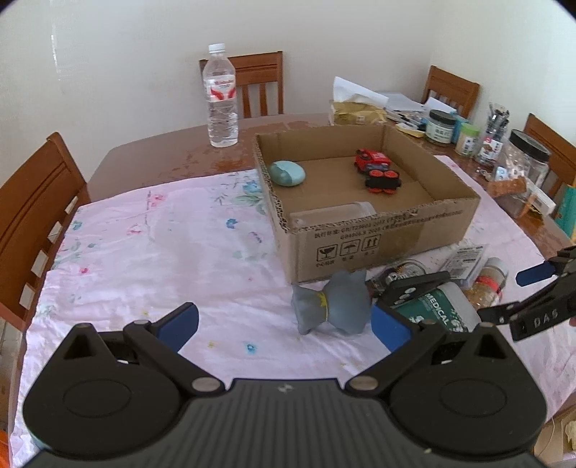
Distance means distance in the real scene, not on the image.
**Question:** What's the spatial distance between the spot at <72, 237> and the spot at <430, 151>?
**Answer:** 729 millimetres

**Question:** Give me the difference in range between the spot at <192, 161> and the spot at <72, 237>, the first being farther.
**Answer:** 160 millimetres

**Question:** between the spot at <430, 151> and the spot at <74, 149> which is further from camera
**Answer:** the spot at <74, 149>

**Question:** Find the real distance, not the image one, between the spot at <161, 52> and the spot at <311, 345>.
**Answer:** 1312 millimetres

